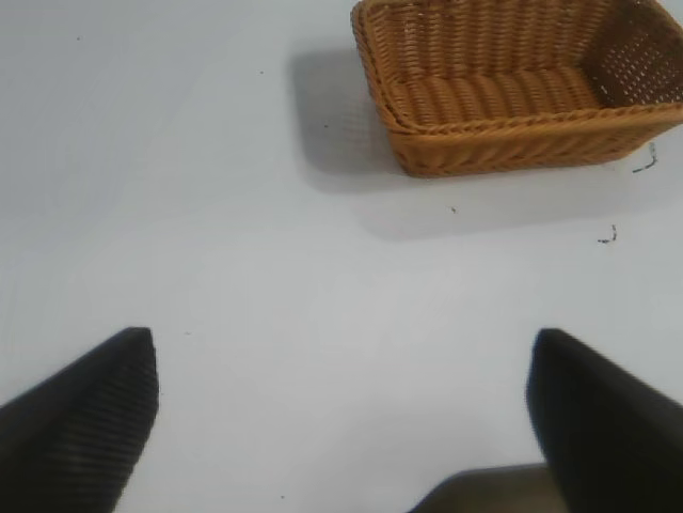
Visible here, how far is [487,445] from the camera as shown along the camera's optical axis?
12.68 inches

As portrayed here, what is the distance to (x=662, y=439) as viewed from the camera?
79 millimetres

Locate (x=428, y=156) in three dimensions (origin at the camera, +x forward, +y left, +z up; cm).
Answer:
(39.8, -5.8, 6.2)

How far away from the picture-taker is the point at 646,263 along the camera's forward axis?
399 millimetres

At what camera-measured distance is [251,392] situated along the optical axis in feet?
1.11

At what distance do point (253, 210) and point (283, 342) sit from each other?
11.3 centimetres

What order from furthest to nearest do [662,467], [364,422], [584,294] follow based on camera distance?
[584,294] > [364,422] > [662,467]

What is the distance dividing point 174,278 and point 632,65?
1.343 ft

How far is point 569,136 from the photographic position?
1.289 ft

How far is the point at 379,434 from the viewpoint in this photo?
324mm

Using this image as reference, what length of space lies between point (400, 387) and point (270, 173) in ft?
0.66

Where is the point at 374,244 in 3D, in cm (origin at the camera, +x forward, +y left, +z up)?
(40.4, -1.9, -0.1)

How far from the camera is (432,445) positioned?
0.32 m

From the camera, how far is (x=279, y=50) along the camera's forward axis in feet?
1.75

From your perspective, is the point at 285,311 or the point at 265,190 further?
the point at 265,190

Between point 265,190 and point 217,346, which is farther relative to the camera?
point 265,190

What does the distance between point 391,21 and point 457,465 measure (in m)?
0.35

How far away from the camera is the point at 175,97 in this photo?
490mm

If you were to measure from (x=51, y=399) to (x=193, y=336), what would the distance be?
0.918 ft

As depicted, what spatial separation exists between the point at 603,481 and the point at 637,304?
32.5cm

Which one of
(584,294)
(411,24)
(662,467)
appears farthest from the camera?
(411,24)

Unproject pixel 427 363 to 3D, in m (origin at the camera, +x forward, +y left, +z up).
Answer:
(0.351, -0.050, -0.077)
